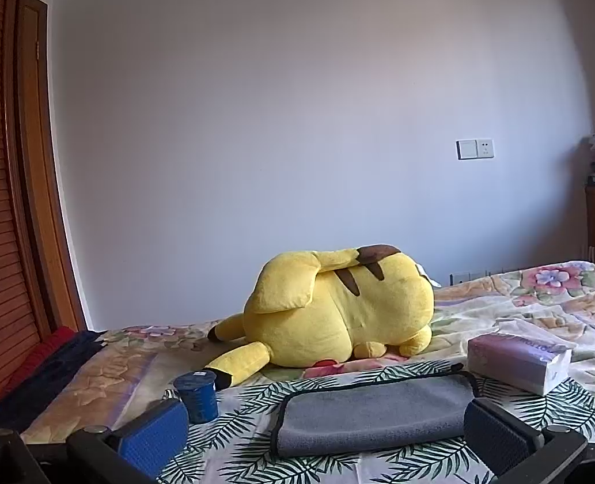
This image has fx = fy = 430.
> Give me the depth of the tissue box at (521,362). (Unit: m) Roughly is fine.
0.6 metres
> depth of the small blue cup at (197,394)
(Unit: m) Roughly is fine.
0.6 metres
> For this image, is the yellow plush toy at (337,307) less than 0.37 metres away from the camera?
no
